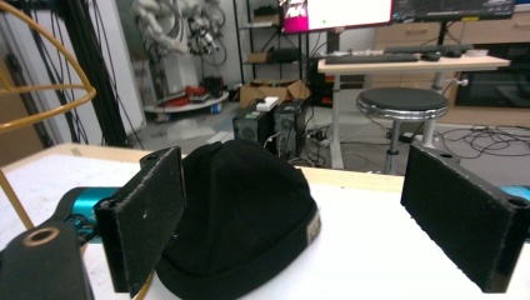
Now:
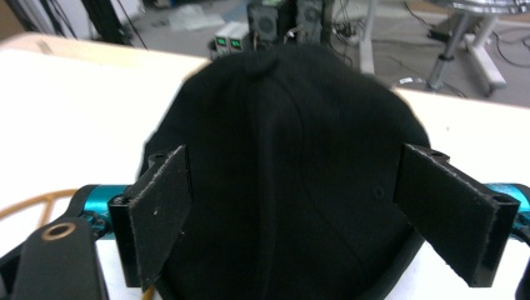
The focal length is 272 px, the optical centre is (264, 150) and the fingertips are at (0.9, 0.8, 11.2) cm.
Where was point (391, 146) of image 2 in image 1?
[283, 185]
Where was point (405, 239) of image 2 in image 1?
[289, 231]
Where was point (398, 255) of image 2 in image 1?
[284, 238]
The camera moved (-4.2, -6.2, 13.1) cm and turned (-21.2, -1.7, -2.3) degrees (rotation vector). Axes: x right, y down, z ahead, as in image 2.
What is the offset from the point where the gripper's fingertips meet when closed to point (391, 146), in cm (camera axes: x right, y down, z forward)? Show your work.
In image 1: (283, 185)
Lens distortion: small
With the camera's turn undone = (283, 185) rotated by (21.2, 1.7, 2.3) degrees = (292, 84)
Shift in x = 292 - 391 = -99 px
Pixels from centre = 292 - 264 = 28 px
Depth = (focal length * move right - pixels from centre * move ahead) / shift = (272 * (-4.2) - 28 * 13.1) / (-99) = (-1142.4 - 366.8) / (-99) = -1509.2 / (-99) = 15.2 cm
Right of the camera = (x - centre x) * depth / focal length = (391 - 264) * 15.2 / 272 = 7.1 cm
Down from the camera = (y - centre y) * depth / focal length = (146 - 150) * 15.2 / 272 = -0.2 cm
From the fingertips = (right, down, depth) - fingertips = (7.1, -0.2, 15.2) - (0.9, 0.8, 11.2) = (6.2, -1.0, 4.0) cm
Would closing now pinch that exact spot? no
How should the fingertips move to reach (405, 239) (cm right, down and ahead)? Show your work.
In image 1: (289, 231)
Lens distortion: small
With the camera's turn undone = (289, 231) rotated by (21.2, 1.7, 2.3) degrees = (295, 129)
Shift in x = 295 - 405 = -110 px
Pixels from centre = 295 - 264 = 31 px
Depth = (focal length * move right - pixels from centre * move ahead) / shift = (272 * (-4.2) - 31 * 13.1) / (-110) = (-1142.4 - 406.1) / (-110) = -1548.5 / (-110) = 14.1 cm
Right of the camera = (x - centre x) * depth / focal length = (405 - 264) * 14.1 / 272 = 7.3 cm
Down from the camera = (y - centre y) * depth / focal length = (239 - 150) * 14.1 / 272 = 4.6 cm
From the fingertips = (right, down, depth) - fingertips = (7.3, 4.6, 14.1) - (0.9, 0.8, 11.2) = (6.4, 3.8, 2.9) cm
Would closing now pinch that exact spot? no
